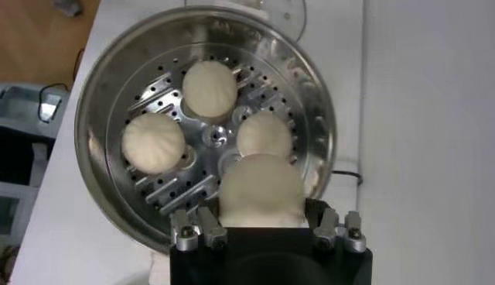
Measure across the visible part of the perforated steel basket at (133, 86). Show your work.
Real size ≈ 29.1 cm
Opposite edges: (79, 163), (318, 76)
Size in the image = √((318 − 79)² + (163 − 76)²) = 254 px
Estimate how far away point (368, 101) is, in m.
0.574
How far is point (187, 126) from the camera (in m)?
0.357
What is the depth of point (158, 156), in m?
0.300
